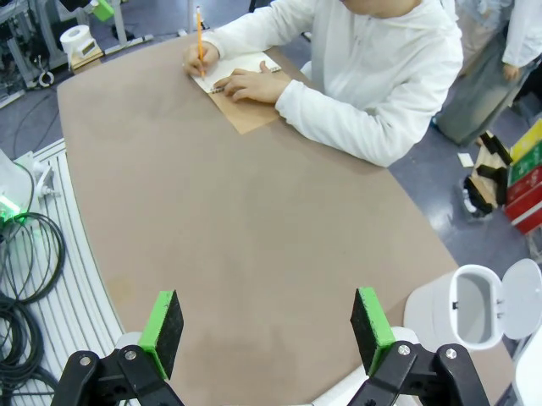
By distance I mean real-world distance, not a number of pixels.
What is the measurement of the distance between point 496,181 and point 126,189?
239.2cm

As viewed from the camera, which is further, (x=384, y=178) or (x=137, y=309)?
(x=384, y=178)

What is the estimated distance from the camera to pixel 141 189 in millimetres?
534

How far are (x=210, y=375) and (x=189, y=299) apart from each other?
124mm

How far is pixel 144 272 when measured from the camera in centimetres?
47.0

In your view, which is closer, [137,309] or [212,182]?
[137,309]

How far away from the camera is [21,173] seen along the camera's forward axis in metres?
0.605

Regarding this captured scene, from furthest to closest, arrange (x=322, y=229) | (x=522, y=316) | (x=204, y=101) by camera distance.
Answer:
1. (x=204, y=101)
2. (x=322, y=229)
3. (x=522, y=316)

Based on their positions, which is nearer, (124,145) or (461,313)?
(461,313)

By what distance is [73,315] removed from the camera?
53.6 cm

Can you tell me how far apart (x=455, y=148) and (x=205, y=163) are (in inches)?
82.53

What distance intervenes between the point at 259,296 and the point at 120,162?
0.370 m

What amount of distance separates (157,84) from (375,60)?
510mm

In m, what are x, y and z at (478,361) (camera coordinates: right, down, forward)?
(0.417, 0.300, 0.465)

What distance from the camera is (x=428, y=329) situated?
1.346 feet

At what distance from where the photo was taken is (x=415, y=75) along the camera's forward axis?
1.757 feet

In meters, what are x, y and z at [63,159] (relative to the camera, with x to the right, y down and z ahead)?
(-0.564, -0.144, 0.694)

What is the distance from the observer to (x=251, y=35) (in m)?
0.716

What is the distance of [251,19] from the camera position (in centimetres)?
70.6

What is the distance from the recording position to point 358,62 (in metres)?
0.646

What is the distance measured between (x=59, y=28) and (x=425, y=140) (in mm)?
2733

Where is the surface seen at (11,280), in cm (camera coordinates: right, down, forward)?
(-61.7, 16.2, 53.1)

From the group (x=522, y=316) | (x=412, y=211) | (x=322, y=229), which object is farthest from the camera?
(x=412, y=211)
